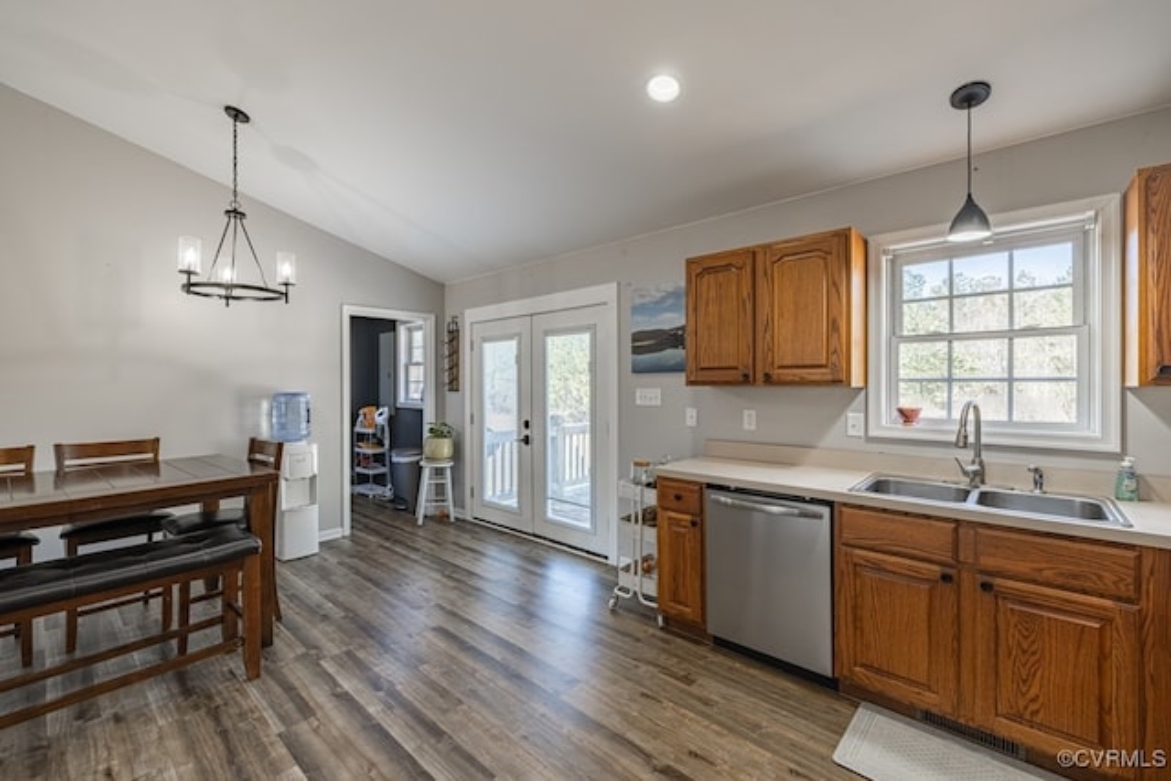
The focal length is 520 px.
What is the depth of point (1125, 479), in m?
2.066
